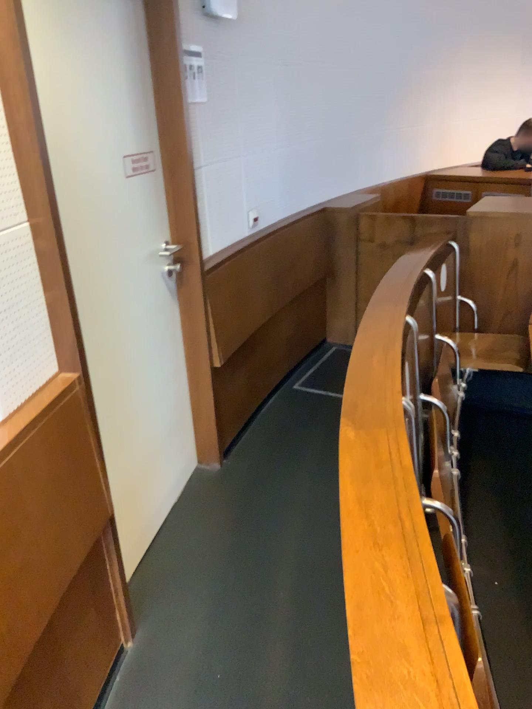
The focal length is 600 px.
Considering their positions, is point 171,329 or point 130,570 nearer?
point 130,570

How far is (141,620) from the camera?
184cm

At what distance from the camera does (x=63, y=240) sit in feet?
5.05

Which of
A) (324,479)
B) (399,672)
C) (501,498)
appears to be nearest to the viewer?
(399,672)

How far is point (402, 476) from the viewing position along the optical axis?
1167 millimetres

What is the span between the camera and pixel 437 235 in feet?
10.6

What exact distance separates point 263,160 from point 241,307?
793mm

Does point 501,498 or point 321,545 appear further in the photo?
point 501,498

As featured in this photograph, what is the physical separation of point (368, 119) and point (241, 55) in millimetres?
1682

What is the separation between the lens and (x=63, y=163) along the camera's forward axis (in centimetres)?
153

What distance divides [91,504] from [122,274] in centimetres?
76

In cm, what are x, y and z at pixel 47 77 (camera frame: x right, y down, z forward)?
(-53, -65, 144)

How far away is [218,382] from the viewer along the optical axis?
2615 millimetres

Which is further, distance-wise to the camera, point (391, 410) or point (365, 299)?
point (365, 299)

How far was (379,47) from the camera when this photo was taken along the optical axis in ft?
13.2

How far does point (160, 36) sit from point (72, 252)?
827 mm

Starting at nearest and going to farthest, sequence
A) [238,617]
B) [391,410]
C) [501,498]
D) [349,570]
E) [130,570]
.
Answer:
[349,570], [391,410], [238,617], [130,570], [501,498]

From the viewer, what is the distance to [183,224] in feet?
7.17

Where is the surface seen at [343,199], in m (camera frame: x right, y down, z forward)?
(0.52, -0.97, 3.94)

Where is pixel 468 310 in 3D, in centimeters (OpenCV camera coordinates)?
(110, -20, 321)

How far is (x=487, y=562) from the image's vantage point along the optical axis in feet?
7.61

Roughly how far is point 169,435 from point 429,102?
3.86 m

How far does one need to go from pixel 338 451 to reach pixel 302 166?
96.2 inches
